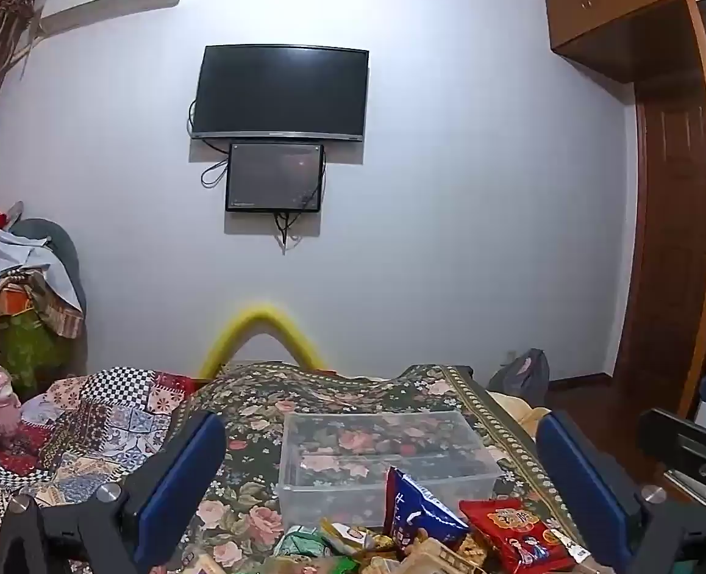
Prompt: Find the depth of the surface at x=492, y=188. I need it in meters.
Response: 1.70

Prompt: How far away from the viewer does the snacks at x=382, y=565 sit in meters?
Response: 0.28

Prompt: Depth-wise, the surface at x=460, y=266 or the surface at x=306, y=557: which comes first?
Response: surface at x=306, y=557

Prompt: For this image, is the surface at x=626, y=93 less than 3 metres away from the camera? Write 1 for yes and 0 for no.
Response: 1

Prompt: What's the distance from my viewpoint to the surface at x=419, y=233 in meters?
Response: 1.68

